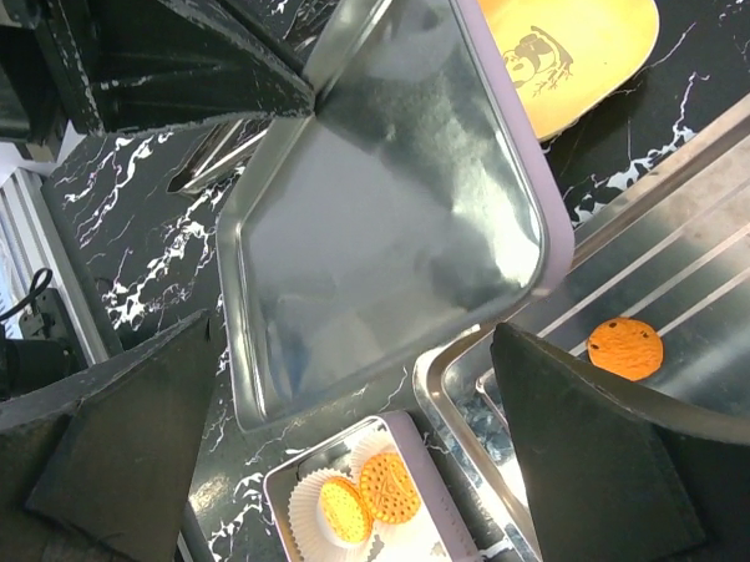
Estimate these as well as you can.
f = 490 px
To list the thin orange cookie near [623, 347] ahead of the lid when naming things across the image from one edge to the other, which edge, right or left, do you begin at?
right
Is the claim 'the thin orange cookie is nearer the camera than the lid' true?
no
If the thin orange cookie tows the lid behind it, which way is the pair heading in the image, left or right?
right
Suppose a leash fixed at the camera lets a toy go as far as the lid at most. Could the toy get to the thin orange cookie?
no
Which side, left or right, should the arm veer to avoid clipping the metal tray near [663, 257]?
left
